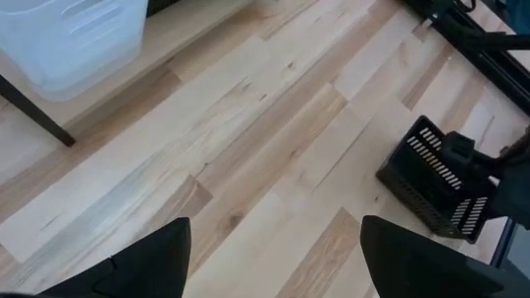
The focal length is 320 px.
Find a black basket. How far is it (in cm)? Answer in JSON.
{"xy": [446, 196], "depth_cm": 49.6}
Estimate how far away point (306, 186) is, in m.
0.427
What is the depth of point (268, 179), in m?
0.415
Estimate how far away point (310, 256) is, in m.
0.398
